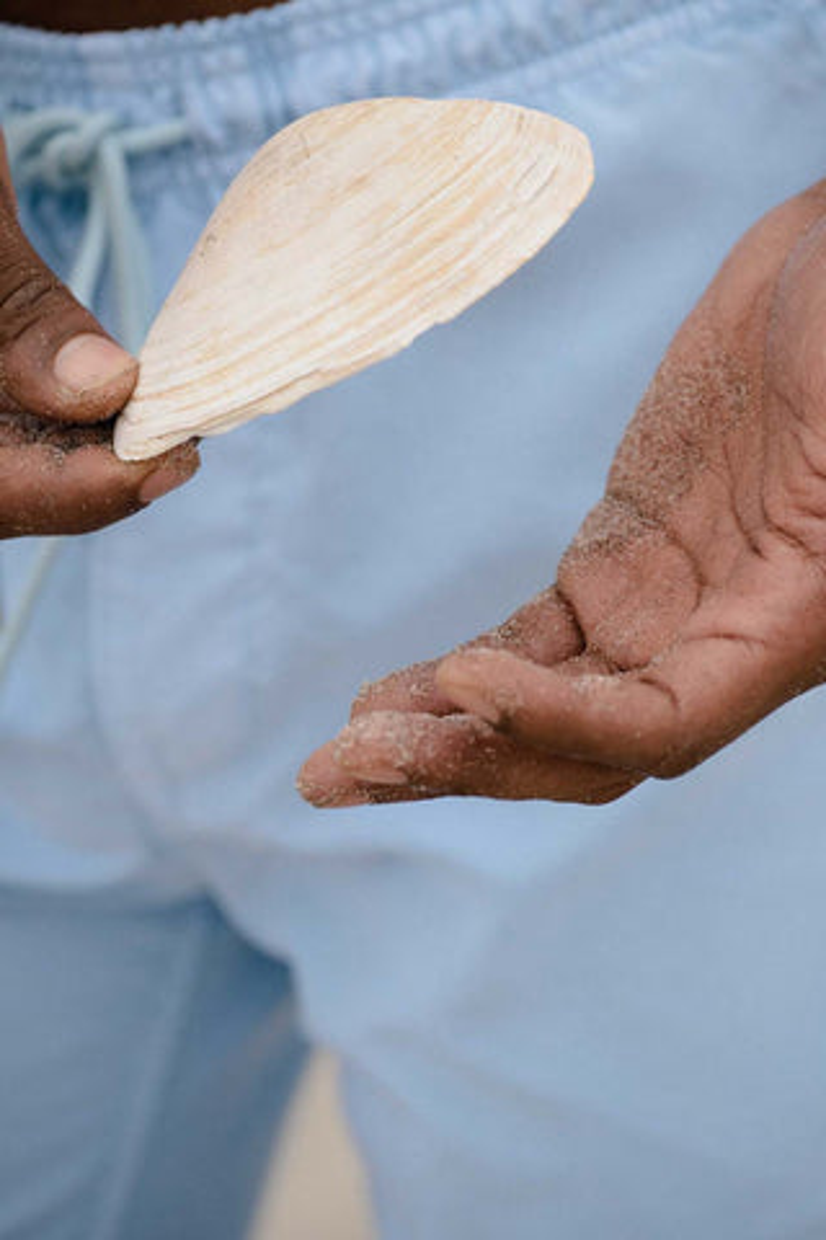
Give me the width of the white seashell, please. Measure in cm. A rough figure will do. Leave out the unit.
5
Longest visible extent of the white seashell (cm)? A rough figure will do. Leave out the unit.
11
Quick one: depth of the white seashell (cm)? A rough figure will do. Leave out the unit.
42
